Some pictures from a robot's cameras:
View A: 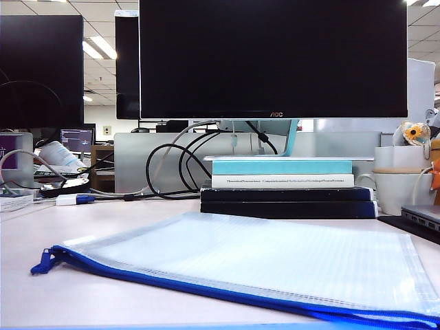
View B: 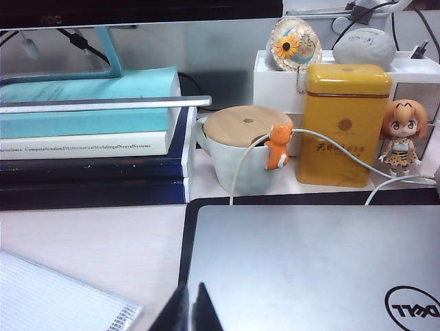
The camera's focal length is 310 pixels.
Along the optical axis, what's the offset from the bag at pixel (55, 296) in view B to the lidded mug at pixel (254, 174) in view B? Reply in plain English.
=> About 3.4 inches.
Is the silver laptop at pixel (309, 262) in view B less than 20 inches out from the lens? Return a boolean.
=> True
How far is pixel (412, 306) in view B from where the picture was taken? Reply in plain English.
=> Roughly 8.6 inches from the viewpoint.
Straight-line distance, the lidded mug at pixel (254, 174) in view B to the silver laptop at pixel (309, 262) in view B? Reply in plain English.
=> Around 4.8 inches, point to point.
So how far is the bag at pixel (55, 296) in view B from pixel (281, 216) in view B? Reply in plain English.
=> They're about 8.2 inches apart.
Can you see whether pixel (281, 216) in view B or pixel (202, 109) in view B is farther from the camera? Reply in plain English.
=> Pixel (202, 109) in view B, I'd say.
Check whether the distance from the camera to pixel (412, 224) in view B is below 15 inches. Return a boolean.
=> True
